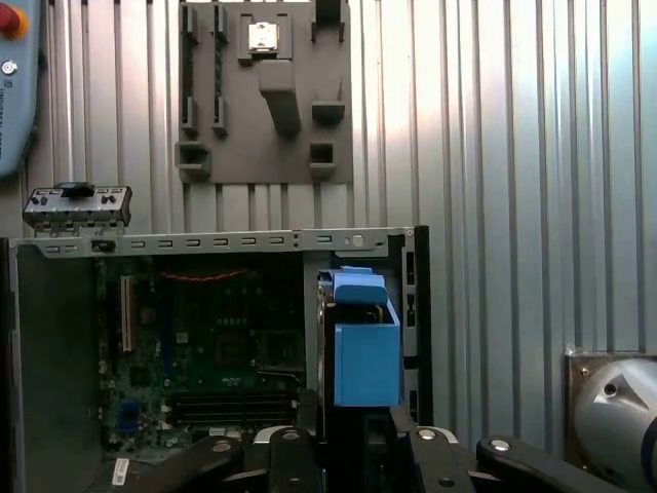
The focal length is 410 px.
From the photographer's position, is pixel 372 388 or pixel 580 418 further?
pixel 580 418

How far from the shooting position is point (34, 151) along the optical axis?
49.0cm

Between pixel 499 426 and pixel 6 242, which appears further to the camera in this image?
pixel 499 426

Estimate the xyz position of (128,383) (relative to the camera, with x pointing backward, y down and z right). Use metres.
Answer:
(-0.474, 0.155, -0.235)

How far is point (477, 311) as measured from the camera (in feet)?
1.631

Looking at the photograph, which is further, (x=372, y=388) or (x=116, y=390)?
(x=116, y=390)

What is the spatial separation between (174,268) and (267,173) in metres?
0.157

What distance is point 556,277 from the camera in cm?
49.8

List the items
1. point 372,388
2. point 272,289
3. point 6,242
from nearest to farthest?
point 372,388 → point 6,242 → point 272,289

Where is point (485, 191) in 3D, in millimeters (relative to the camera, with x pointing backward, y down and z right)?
(-497, -74, 192)

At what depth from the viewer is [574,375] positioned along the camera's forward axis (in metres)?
0.490

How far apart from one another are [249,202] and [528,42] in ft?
1.303

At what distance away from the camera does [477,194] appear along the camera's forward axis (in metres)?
0.498

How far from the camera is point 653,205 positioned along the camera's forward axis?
1.637 ft

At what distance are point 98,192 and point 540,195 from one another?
19.27 inches

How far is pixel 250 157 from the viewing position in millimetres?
489

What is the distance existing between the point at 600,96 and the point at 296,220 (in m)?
0.407

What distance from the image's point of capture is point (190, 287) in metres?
0.474

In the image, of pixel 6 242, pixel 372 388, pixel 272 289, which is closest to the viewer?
pixel 372 388

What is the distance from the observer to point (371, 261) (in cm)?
33.4

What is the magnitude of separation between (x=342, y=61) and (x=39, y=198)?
1.173ft

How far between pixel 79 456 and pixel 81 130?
1.231 ft

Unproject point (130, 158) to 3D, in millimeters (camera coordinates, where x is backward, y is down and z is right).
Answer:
(-493, -114, -242)
